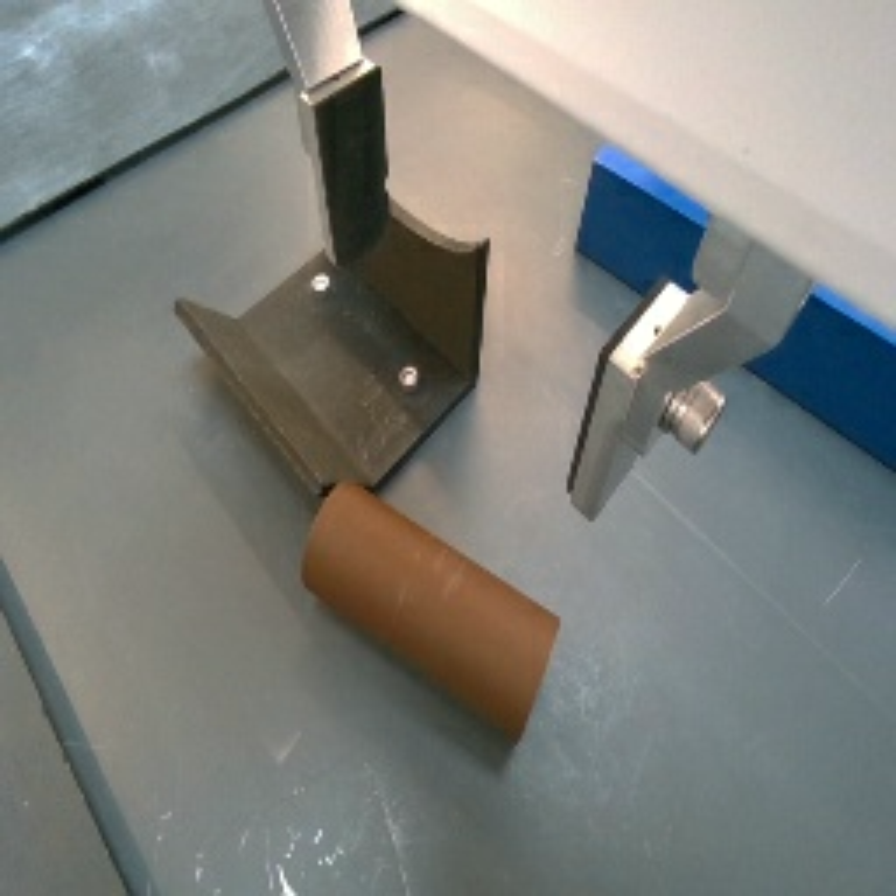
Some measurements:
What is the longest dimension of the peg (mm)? 99
